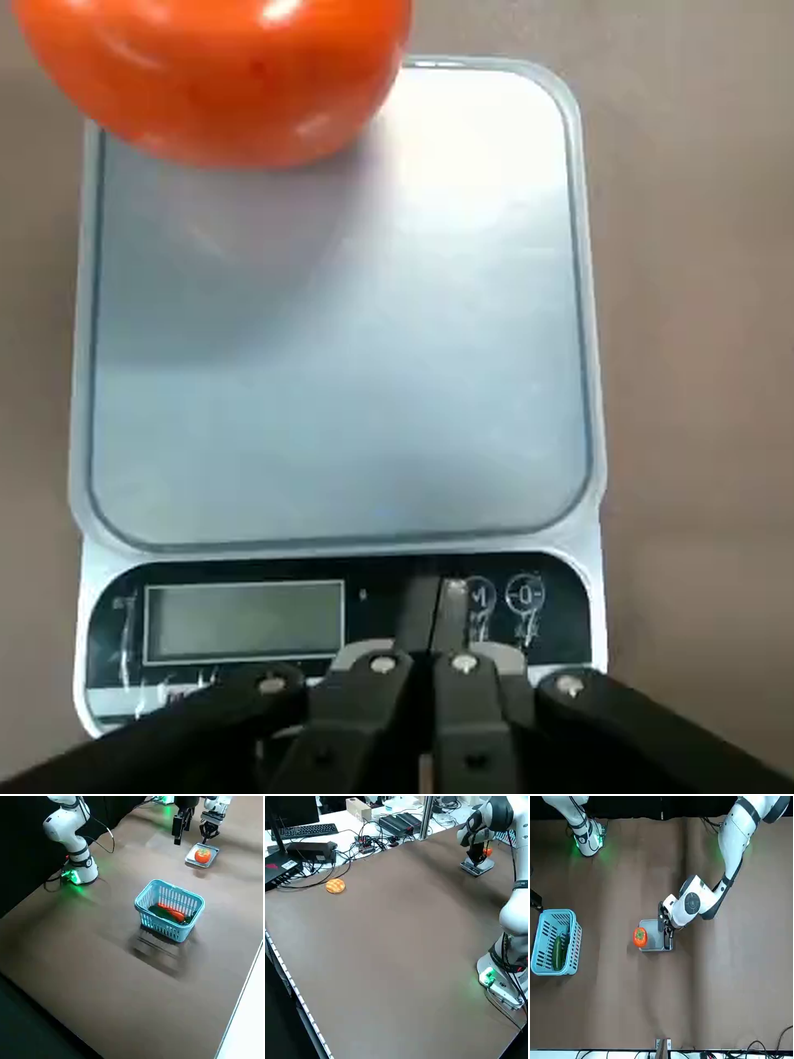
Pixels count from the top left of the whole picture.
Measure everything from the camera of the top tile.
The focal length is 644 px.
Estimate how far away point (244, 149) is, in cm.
14.4
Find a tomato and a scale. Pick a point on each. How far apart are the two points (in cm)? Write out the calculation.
Tomato: pixel (209, 73), depth ≈ 12.5 cm
Scale: pixel (336, 329), depth ≈ 17.7 cm
Gap in the image plane ≈ 4.7 cm
Depth gap = 17.7 − 12.5 = 5.2 cm
Distance = √(gap in the image plane² + depth gap²) = √(4.7² + 5.2²) = 7.0 cm
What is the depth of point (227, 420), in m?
0.170
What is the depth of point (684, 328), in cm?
22.8
